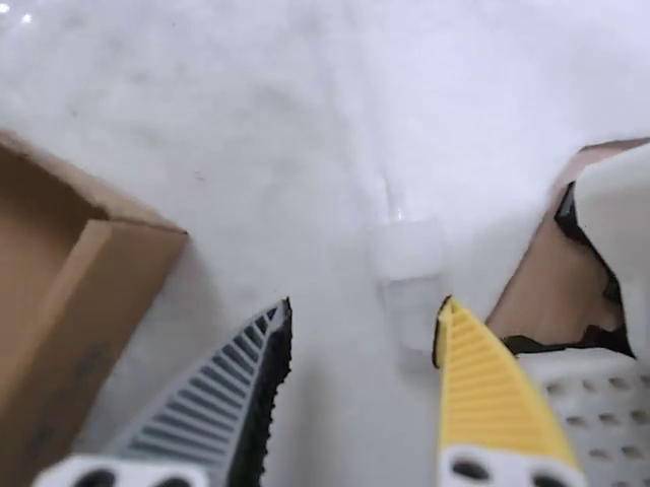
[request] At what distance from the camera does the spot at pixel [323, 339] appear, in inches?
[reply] 6.0
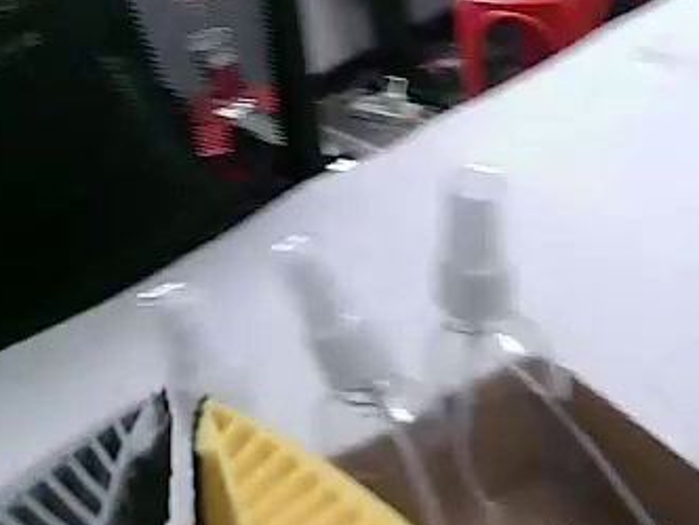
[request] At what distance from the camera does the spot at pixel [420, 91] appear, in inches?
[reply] 89.4
